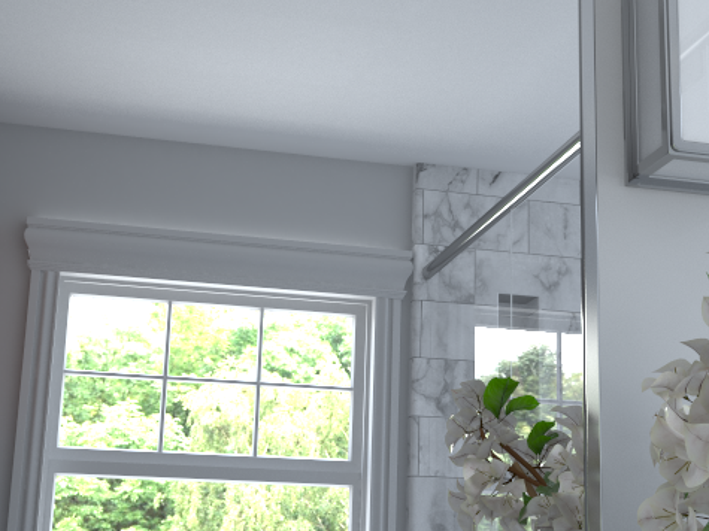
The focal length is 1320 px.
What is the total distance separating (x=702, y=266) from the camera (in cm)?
137

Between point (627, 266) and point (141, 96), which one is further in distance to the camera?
point (627, 266)

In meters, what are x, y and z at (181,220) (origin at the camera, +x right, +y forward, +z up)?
(-0.16, 1.23, 0.04)

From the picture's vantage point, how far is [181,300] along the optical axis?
3.98ft

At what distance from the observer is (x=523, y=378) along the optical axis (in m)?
1.27

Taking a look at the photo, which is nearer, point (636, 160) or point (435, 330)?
point (435, 330)

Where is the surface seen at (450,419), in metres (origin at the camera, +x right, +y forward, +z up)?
(0.09, 1.24, -0.15)

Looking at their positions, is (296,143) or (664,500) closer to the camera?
(664,500)

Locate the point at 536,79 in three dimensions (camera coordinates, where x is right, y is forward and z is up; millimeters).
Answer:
(186, 1347, 190)

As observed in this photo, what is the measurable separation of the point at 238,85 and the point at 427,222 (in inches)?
8.8

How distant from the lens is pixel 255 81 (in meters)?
1.28

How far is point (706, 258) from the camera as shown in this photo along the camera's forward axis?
1.37 meters

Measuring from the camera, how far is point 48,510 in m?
1.14

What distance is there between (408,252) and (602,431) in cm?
26

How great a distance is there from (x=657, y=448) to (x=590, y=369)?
0.27 metres

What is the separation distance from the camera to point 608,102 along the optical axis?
1390 millimetres

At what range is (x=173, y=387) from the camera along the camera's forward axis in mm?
1191

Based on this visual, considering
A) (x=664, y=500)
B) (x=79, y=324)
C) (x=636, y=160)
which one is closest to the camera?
(x=664, y=500)

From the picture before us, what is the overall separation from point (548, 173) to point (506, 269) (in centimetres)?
11

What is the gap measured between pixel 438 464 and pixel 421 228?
8.9 inches

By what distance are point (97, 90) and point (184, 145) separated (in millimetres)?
93

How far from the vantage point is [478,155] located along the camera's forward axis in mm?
1312

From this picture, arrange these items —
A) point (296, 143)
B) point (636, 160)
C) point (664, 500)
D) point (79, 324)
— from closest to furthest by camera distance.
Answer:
1. point (664, 500)
2. point (79, 324)
3. point (296, 143)
4. point (636, 160)
